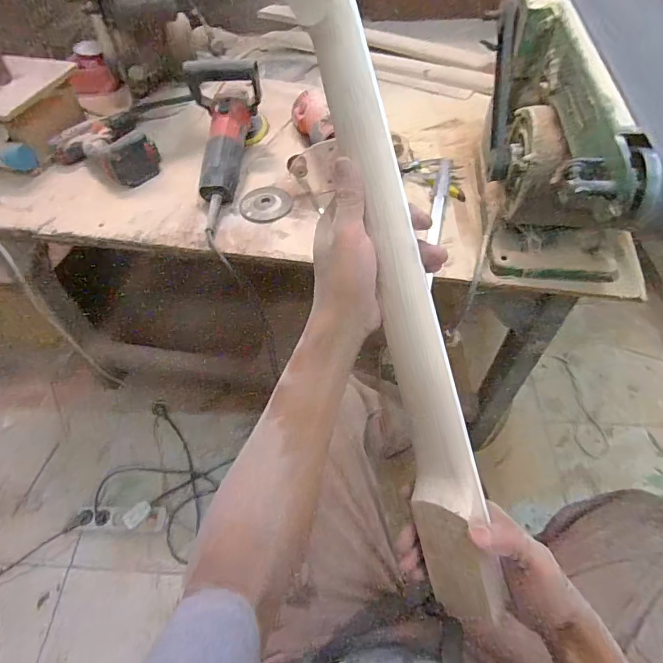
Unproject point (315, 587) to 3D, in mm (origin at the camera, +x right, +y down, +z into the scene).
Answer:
(-20, 287, 512)

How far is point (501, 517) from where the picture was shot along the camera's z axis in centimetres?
40.1

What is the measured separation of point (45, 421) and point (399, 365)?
1270 mm

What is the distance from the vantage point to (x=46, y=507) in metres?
1.200

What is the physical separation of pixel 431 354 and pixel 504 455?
1018 mm

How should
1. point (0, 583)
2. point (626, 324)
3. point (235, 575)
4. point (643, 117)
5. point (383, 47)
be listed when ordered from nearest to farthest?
point (235, 575) < point (383, 47) < point (0, 583) < point (643, 117) < point (626, 324)

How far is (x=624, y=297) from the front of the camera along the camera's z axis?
1.935ft

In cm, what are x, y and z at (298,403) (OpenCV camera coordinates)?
(-2.7, 5.6, 34.8)

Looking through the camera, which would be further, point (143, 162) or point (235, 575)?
point (143, 162)

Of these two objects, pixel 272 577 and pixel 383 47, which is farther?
pixel 383 47

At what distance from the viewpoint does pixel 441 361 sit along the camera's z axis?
1.192 ft

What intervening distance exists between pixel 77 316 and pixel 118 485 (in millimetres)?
462

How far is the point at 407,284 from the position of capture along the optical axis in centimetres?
35.1

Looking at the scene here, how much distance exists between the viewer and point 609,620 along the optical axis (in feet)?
1.680

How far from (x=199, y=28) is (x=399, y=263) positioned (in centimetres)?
102.1

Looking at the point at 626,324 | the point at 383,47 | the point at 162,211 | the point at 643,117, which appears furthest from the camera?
the point at 626,324

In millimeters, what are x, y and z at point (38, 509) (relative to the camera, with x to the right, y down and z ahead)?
(-812, 487, 1192)

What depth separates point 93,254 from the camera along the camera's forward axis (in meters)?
1.066

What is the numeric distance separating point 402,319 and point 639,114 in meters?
1.504

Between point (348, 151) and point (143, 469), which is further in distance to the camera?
point (143, 469)

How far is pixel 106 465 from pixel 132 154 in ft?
3.133

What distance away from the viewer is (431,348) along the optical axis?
0.363m

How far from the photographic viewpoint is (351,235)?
0.332 m
